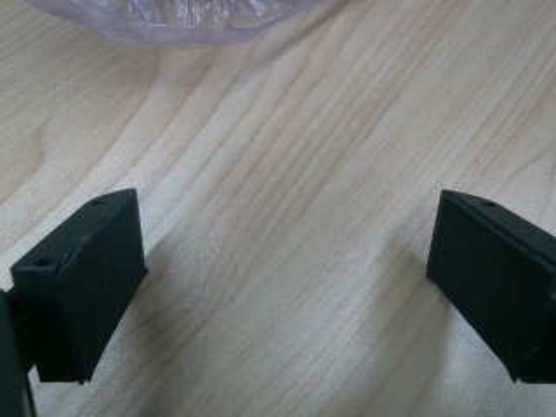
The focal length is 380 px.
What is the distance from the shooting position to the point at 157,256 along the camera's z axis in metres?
0.103

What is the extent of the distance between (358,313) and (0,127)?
0.127 m

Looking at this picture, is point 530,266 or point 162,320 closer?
point 530,266

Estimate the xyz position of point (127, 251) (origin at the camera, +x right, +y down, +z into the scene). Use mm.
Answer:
(-34, 10, 83)

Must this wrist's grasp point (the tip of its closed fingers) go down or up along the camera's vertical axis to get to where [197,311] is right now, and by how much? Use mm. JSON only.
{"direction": "down", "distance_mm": 19}

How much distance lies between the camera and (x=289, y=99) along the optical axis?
0.130 m

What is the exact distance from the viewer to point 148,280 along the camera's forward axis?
0.100 m

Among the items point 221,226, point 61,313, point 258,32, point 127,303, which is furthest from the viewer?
point 258,32

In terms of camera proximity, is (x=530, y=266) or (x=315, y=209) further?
(x=315, y=209)

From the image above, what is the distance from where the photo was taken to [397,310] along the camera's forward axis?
101 mm

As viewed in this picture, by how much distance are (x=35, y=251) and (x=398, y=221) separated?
92 millimetres

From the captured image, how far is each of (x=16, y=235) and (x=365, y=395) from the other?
10.4 cm

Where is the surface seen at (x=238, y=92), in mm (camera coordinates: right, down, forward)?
(-14, -40, 130)

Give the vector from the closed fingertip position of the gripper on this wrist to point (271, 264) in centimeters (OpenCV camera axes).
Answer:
(-0.5, 0.8, -1.0)

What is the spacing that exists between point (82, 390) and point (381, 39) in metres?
0.150

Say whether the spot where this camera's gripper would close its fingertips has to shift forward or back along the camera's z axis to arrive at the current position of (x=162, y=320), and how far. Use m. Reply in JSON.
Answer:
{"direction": "back", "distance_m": 0.018}

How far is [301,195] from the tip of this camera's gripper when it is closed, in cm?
1.2

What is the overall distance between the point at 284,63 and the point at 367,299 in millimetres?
88

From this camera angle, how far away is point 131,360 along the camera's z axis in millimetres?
91

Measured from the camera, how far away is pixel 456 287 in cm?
8.4

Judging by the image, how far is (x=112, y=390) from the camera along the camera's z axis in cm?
8.8

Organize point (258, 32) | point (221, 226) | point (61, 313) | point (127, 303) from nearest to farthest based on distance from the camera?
point (61, 313) → point (127, 303) → point (221, 226) → point (258, 32)

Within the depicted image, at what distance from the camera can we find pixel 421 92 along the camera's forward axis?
0.441 feet

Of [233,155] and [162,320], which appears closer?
[162,320]

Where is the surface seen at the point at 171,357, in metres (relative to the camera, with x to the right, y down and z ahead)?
(-0.027, 0.037, 0.092)

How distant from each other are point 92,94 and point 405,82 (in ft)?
0.361

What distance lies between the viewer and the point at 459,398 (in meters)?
0.092
